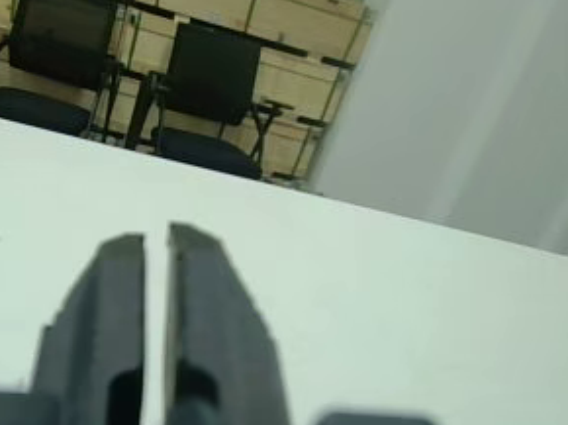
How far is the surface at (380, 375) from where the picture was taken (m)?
approximately 0.340 m
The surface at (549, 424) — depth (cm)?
approximately 35.7 cm
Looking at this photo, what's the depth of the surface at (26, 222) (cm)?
approximately 36.9 cm
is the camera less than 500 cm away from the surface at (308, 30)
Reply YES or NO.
YES
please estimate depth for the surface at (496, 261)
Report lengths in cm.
approximately 69.4 cm
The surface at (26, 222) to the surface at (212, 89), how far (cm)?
approximately 230.8 cm
